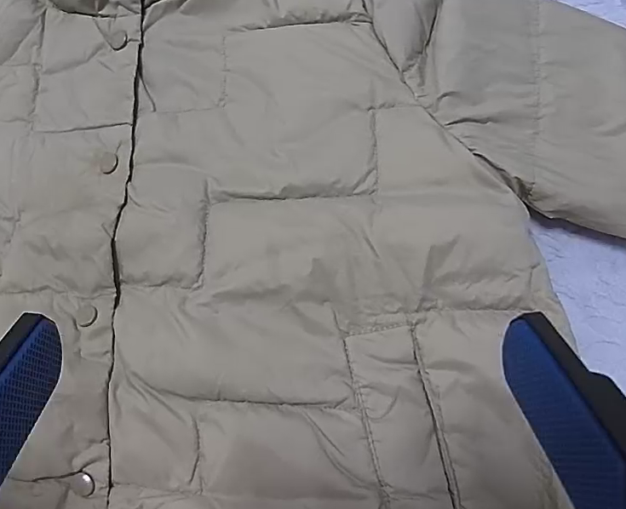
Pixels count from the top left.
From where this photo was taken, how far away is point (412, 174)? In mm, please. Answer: roughly 290 millimetres
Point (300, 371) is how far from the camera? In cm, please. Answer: roughly 27.2 centimetres
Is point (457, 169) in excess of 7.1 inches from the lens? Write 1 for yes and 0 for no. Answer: 1
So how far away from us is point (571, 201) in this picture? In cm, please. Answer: roughly 28.0 centimetres
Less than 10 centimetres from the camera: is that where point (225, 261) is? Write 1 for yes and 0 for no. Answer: 0
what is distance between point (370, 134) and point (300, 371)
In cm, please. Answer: roughly 14.0 centimetres
